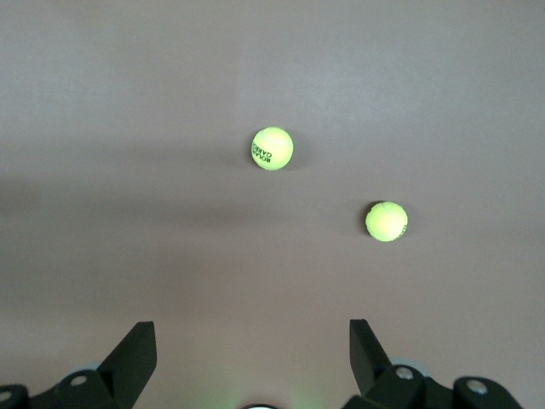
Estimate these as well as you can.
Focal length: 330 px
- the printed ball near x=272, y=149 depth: 51.1cm.
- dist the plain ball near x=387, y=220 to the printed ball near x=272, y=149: 22.0cm.
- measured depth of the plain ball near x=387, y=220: 53.9cm.
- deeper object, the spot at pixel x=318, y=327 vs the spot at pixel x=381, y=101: The spot at pixel x=318, y=327.
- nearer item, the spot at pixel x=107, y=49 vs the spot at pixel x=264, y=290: The spot at pixel x=107, y=49.
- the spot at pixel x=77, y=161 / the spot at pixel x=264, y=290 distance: 41.6cm.
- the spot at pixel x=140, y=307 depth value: 65.5cm.
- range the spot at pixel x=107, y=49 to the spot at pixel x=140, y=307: 47.4cm.
